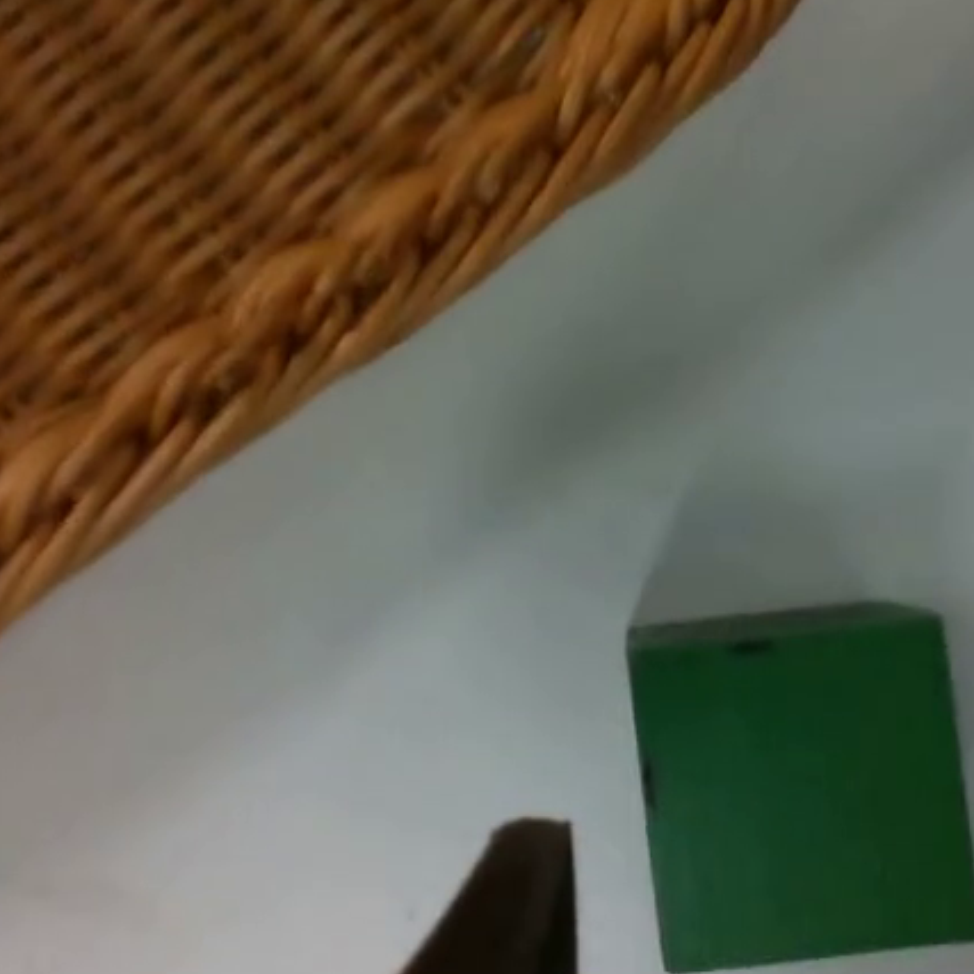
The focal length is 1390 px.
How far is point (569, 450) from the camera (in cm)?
25.6
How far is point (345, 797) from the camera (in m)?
0.25
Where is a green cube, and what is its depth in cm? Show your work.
Pixel: (806, 783)
Edges: (643, 802), (960, 766)
Span in pixels = sqrt((960 - 643)**2 + (802 - 766)**2) = 319 px
Actual span ~ 4.8 cm
Depth = focal length * actual span / span in pixels = 1390 * 4.8 / 319 = 20.9 cm
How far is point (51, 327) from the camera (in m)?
0.24
